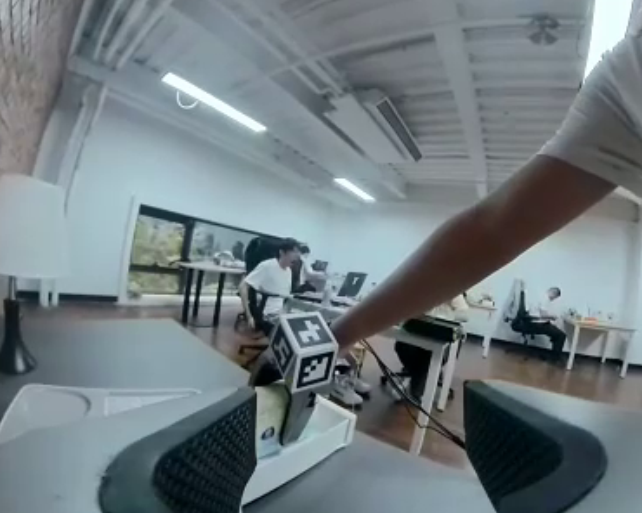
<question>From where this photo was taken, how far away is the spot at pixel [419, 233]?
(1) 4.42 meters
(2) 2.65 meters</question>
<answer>1</answer>
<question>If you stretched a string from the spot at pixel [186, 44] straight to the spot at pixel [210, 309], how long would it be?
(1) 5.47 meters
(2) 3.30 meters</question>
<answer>2</answer>
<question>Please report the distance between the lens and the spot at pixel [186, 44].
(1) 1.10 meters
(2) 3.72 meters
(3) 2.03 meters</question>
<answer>3</answer>
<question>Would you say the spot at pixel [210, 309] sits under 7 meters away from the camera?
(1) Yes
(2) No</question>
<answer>1</answer>
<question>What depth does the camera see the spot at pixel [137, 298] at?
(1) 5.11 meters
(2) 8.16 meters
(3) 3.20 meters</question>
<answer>3</answer>
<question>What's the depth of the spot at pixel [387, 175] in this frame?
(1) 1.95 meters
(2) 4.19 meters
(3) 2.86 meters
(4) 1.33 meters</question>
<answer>2</answer>
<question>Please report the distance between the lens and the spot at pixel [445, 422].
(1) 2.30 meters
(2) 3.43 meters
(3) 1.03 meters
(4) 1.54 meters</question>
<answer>4</answer>
